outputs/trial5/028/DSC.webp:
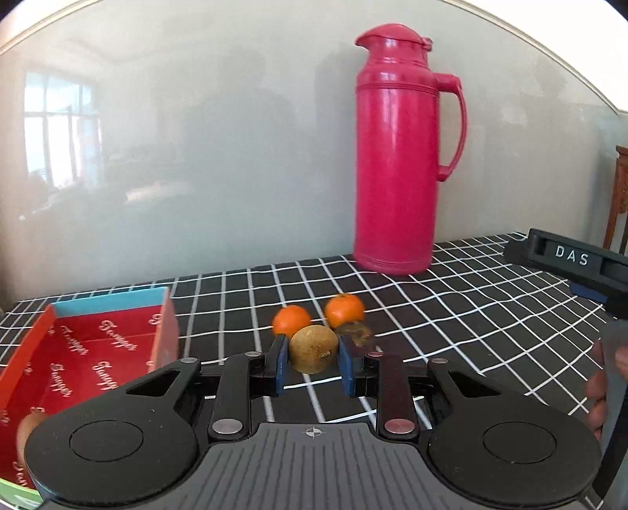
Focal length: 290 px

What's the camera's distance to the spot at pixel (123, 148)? 36.4 centimeters, roughly.
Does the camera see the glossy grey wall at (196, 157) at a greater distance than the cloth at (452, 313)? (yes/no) Yes.
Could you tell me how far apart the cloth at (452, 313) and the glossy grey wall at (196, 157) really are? approx 42.7 centimeters
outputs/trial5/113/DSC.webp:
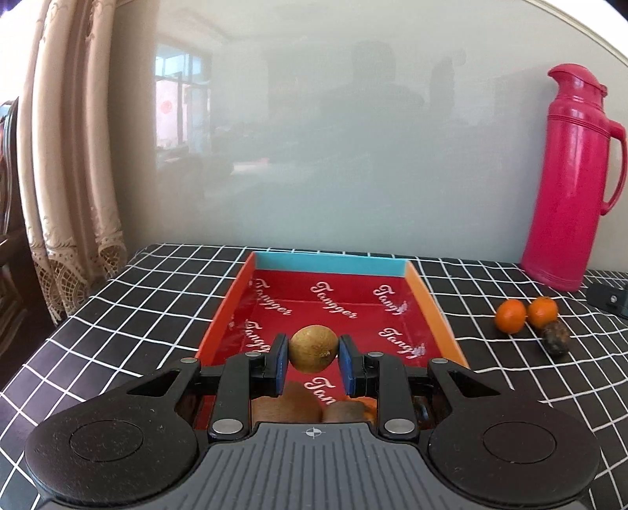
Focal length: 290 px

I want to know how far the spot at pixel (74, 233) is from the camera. Somewhere near 40.5 centimeters.
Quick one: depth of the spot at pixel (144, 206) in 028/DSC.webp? That's 41.1 centimeters.
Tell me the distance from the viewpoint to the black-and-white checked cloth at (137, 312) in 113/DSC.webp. Maybe 28.8 centimeters.
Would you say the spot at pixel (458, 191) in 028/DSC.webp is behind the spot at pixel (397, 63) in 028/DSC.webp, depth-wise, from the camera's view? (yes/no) Yes.
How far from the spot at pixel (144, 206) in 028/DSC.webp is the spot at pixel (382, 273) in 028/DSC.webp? I get 39.4 centimeters.
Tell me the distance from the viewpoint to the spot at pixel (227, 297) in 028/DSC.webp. I'd estimate 38.0 centimeters.
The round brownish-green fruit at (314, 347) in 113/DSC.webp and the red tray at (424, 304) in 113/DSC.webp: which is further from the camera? The red tray.
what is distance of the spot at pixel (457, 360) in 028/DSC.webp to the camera It's roughly 25.6 centimeters from the lens.
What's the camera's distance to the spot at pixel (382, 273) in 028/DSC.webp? Approximately 43.2 centimeters.
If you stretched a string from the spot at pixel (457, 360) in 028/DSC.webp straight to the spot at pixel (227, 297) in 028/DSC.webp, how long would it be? Around 29.0 centimeters, point to point.
